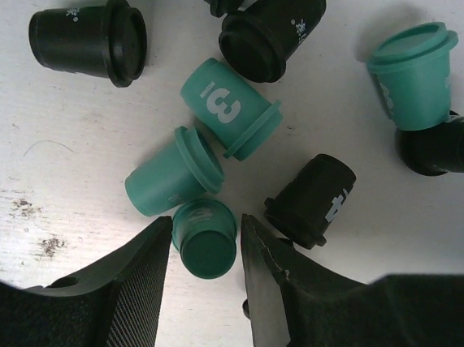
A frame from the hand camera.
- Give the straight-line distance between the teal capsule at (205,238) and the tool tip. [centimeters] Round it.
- My estimate: 1 cm.
